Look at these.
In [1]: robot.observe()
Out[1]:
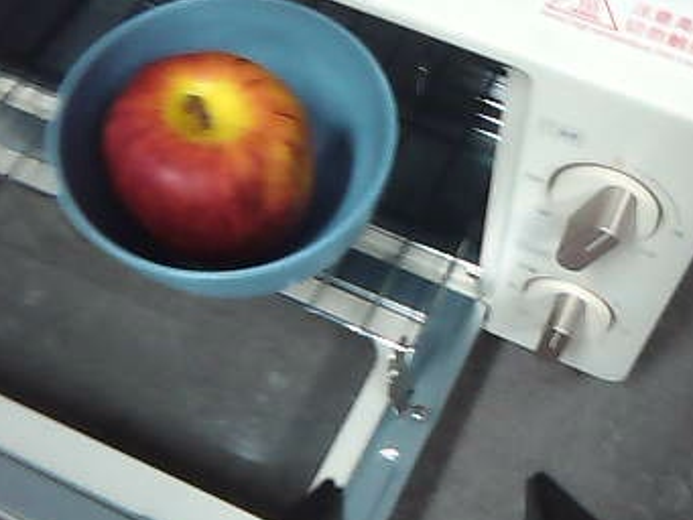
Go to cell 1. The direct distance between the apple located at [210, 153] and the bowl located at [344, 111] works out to 6.8cm.
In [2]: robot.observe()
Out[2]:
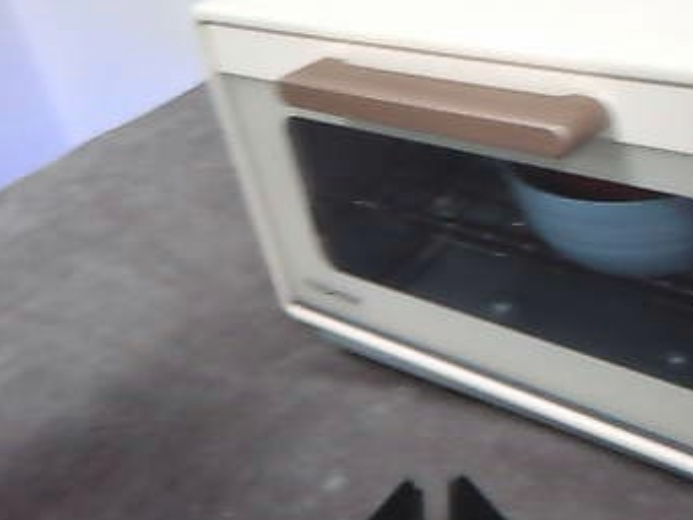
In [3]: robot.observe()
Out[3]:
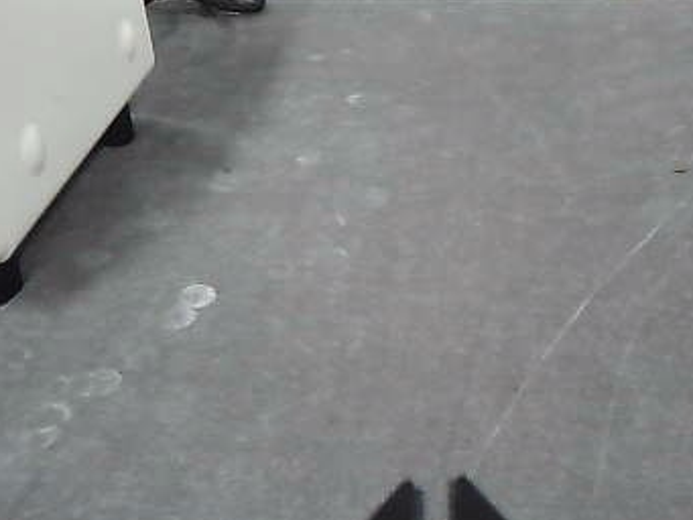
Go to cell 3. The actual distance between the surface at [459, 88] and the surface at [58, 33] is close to 24.3cm.
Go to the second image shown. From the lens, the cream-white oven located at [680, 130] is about 28.1cm away.
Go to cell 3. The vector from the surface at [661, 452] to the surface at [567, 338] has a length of 6.4cm.
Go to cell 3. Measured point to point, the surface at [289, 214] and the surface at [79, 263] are 9.3cm apart.
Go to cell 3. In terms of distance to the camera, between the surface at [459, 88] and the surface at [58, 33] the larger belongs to the surface at [459, 88].
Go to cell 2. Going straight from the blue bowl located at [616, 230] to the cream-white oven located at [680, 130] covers 6.4cm.
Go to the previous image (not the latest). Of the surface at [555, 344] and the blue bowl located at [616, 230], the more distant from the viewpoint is the surface at [555, 344].
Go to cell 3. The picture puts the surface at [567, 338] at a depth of 33.5cm.
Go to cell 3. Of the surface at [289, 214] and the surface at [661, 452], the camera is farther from the surface at [289, 214].
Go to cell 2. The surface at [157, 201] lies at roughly 74.2cm from the camera.
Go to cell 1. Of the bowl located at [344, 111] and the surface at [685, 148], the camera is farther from the bowl located at [344, 111].
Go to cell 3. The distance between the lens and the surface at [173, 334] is 35.2cm.
